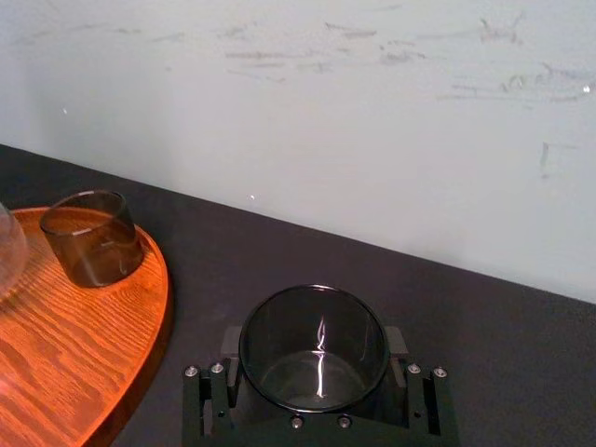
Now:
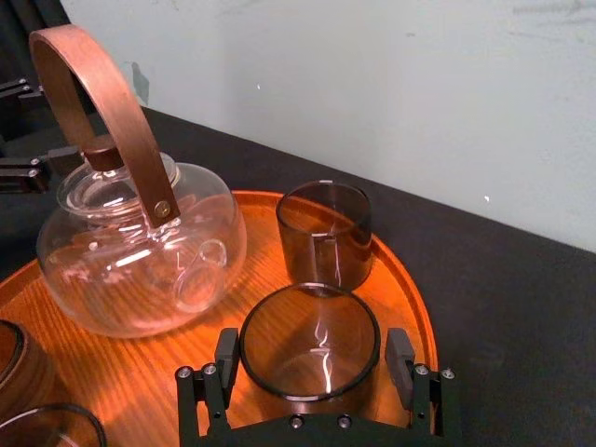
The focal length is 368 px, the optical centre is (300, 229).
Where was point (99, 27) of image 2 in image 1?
out of view
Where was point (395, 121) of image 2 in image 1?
[176, 139]
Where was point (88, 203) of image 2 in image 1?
out of view
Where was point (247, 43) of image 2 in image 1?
[44, 70]
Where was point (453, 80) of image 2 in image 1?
[205, 105]
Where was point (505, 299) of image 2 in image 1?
[243, 270]
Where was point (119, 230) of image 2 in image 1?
out of view
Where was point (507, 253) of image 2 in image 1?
[257, 237]
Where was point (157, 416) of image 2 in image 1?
out of view
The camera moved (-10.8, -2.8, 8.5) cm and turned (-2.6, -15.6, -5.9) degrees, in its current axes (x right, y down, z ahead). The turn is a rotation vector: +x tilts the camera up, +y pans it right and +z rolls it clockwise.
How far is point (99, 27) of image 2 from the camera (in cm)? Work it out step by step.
In image 1: out of view, so can't triangulate
Depth ≈ 71.0 cm
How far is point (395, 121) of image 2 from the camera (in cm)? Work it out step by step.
In image 1: (176, 139)
Lens distortion: small
Without the rotation = (176, 139) rotated by (2.6, 15.6, 5.9) degrees = (290, 119)
Parallax in x = 290 - 395 = -105 px
Pixels from centre = 290 - 300 = -10 px
Depth = (focal length × move right - pixels from centre × move ahead) / parallax = (368 × (-10.8) - (-10) × 8.5) / (-105) = (-3974.4 - (-85)) / (-105) = -3889.4 / (-105) = 37.0 cm
